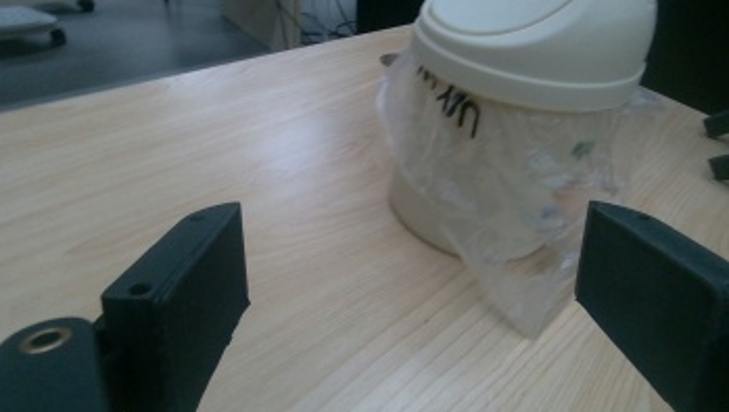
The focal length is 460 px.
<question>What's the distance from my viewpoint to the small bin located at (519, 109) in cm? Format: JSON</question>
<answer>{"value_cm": 23.1}</answer>
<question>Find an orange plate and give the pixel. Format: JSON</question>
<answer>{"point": null}</answer>
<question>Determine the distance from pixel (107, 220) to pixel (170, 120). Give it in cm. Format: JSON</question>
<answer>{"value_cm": 12.6}</answer>
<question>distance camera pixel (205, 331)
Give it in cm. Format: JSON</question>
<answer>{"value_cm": 7.7}</answer>
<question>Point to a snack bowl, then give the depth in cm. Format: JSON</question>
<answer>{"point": null, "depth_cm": null}</answer>
